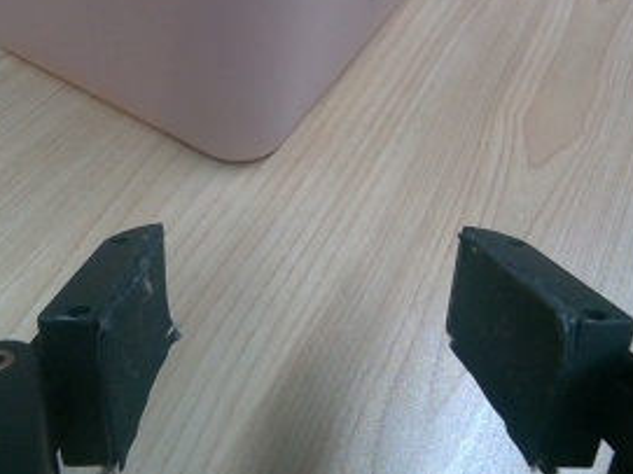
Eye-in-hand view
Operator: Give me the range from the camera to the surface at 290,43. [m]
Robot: 0.150
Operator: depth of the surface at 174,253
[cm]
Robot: 16.9
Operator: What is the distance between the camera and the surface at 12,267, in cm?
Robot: 15.9
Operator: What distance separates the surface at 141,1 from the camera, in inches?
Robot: 5.7
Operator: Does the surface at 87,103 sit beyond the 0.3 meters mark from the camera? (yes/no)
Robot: no
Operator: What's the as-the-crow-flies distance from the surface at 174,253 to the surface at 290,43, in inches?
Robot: 3.0
